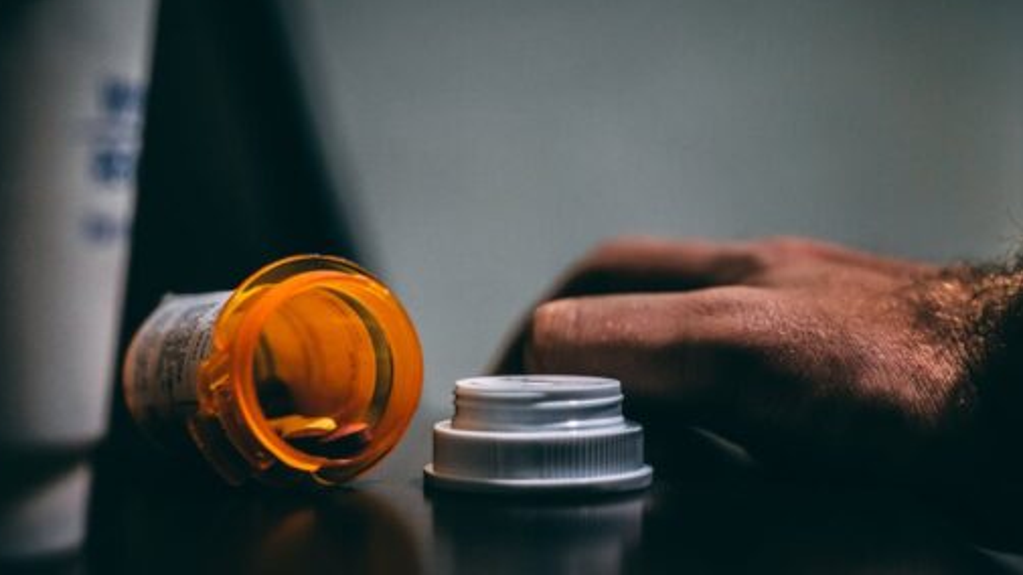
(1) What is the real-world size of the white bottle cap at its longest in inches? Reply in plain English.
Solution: Looks like 1.5 inches.
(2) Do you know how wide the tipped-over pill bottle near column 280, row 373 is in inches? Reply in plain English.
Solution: Around 1.6 inches across.
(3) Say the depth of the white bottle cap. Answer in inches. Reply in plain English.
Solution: 15.0 inches.
